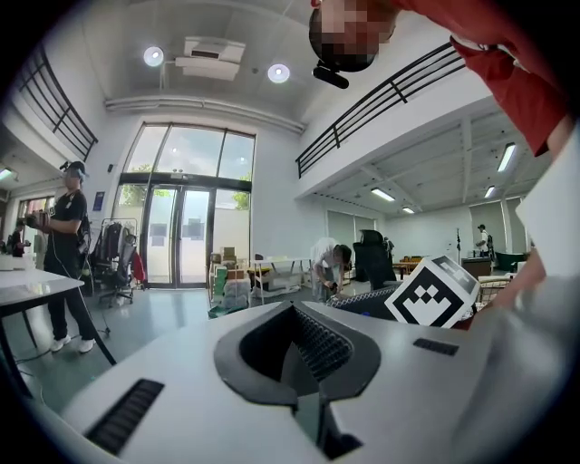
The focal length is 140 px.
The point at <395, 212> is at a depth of 5.39 m.
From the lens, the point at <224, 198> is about 3.17 m away.
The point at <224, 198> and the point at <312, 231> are 2.57 m apart.
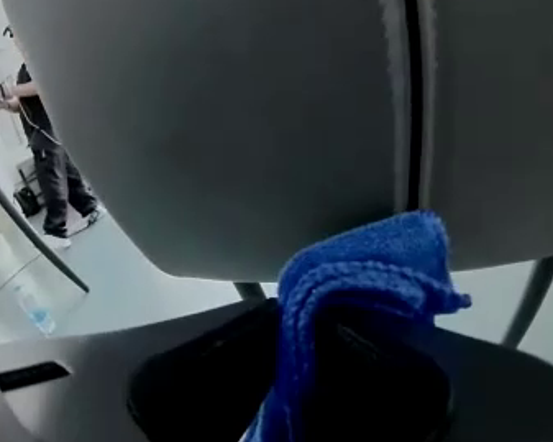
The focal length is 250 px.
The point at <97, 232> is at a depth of 1.68 m.
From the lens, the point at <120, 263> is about 1.24 m away.
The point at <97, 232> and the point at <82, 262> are 0.39 m apart.
